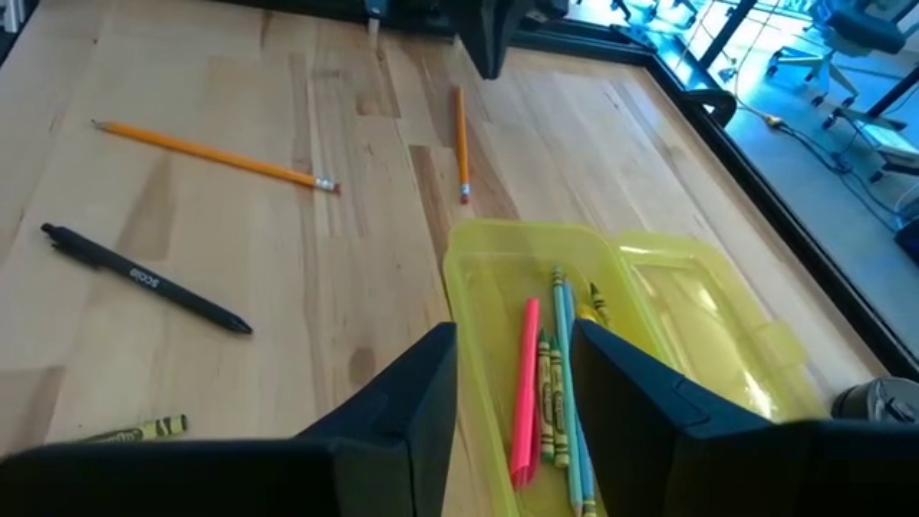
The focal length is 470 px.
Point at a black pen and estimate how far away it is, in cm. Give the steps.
Location: (72, 243)
Edge pixels: (42, 229), (249, 332)
Size in the image = √((249 − 42)² + (332 − 229)²) = 231 px
Real size ≈ 14.5 cm
Depth = focal length × real size / size in the image = 470 × 14.5 / 231 = 29.5 cm
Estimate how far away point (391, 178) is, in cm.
40.8
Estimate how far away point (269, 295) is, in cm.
30.7
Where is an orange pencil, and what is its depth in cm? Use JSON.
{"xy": [117, 128], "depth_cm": 35.3}
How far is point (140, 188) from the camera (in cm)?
33.0
